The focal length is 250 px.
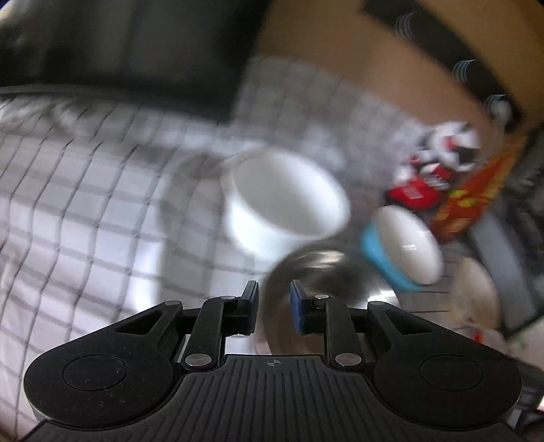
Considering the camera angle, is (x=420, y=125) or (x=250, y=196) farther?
(x=420, y=125)

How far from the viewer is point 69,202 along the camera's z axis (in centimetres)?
24.1

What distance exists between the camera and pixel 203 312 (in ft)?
0.281

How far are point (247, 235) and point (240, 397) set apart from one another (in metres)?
0.234

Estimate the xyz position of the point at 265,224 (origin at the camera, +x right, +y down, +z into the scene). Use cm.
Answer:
(-1.0, 0.0, 25.9)

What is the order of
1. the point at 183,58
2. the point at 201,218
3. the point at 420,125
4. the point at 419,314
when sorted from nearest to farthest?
the point at 183,58 < the point at 201,218 < the point at 419,314 < the point at 420,125

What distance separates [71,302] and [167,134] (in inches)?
12.29

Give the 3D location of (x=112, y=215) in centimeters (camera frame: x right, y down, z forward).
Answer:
(-19.5, -1.2, 25.7)

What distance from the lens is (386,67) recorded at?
1.191 ft

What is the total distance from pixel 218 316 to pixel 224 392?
3.8 cm

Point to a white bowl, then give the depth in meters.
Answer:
(285, 200), 0.338 meters

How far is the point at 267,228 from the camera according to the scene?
25.8 cm

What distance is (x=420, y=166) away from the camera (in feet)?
1.287

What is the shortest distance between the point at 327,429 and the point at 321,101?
1.593 feet

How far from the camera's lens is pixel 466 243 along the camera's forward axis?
52.0cm

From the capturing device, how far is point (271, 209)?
0.333m

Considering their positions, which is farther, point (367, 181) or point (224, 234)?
point (367, 181)

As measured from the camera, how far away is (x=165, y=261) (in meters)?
0.262
